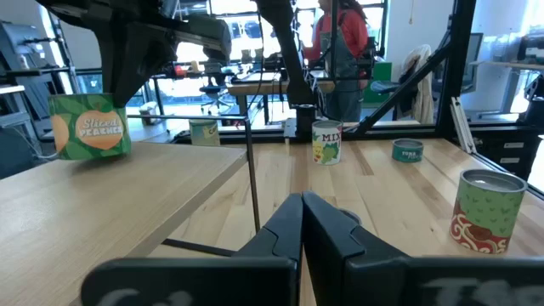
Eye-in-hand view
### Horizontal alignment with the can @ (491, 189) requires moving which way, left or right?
right

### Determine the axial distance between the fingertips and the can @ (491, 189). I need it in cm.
17.7

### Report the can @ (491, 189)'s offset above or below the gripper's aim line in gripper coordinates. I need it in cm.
down by 8.4

